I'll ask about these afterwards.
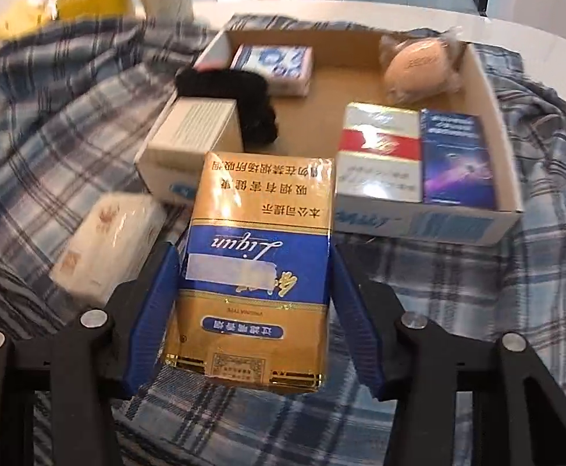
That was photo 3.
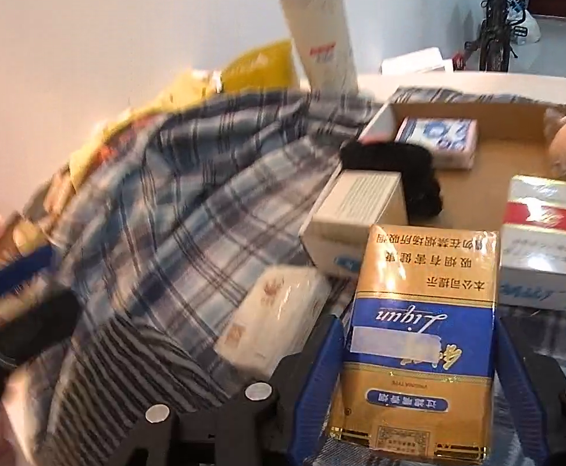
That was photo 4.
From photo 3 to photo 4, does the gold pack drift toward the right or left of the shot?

right

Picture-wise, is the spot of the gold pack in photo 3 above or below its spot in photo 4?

above

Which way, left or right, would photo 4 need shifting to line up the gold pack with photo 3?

left

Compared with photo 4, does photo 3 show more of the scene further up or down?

down

